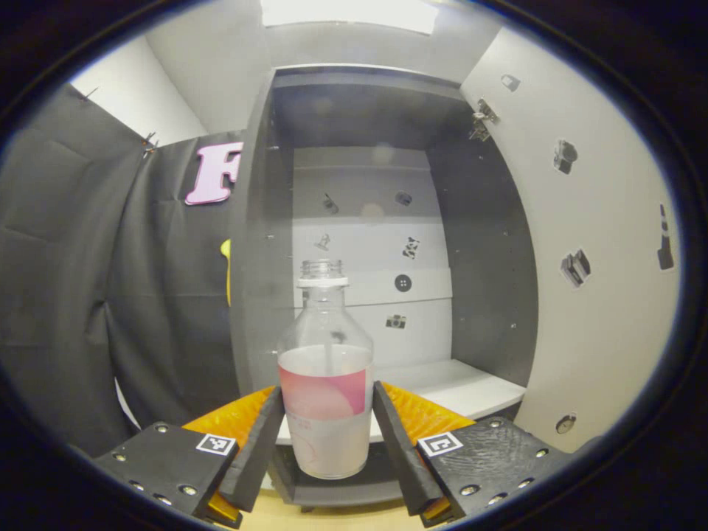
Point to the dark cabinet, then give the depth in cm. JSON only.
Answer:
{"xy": [484, 259], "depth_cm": 41.3}

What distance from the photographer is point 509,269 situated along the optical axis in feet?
1.105

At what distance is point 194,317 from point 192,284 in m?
0.131

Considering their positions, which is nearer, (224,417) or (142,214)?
(224,417)

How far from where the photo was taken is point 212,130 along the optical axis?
2.101 metres

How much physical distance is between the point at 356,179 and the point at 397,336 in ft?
1.498

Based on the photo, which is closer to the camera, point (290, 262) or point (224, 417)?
point (224, 417)

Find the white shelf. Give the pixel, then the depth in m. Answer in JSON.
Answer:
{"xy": [455, 383], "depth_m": 0.346}

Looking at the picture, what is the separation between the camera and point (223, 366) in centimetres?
62.8

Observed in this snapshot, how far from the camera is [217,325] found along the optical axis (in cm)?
65.2

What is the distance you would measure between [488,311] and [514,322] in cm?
7.9

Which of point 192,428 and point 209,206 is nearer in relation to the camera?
point 192,428

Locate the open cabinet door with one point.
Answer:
[596, 295]

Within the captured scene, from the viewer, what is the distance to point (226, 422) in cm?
7.9

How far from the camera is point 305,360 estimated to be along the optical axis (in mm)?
111

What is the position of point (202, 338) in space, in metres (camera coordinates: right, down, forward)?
(-0.498, 0.281, 0.631)

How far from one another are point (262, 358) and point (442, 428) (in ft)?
0.681

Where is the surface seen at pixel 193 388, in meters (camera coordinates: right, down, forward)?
(-0.556, 0.505, 0.586)

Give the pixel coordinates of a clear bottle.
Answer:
[324, 331]

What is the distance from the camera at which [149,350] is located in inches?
22.32

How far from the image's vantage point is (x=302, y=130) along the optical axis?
0.488 meters
